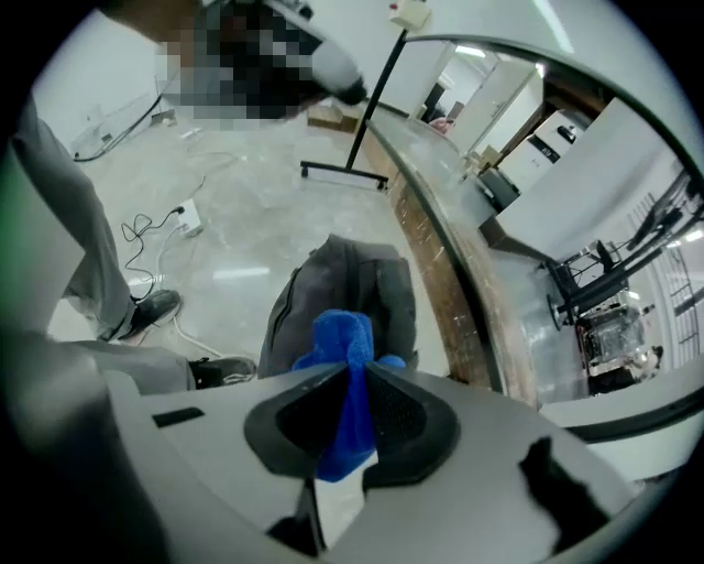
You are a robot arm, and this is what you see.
* **depth difference (the surface at <477, 359> farther than the surface at <208, 314>) (cm):** 7.5
* **the surface at <477, 359> ↔ the surface at <353, 191> distance (cm):** 110.0
* **distance between the surface at <329, 215> and the surface at <208, 314> (cm):** 68.1
* **nearer the camera, the surface at <353, 191> or the surface at <322, 237>:** surface at <322, 237>
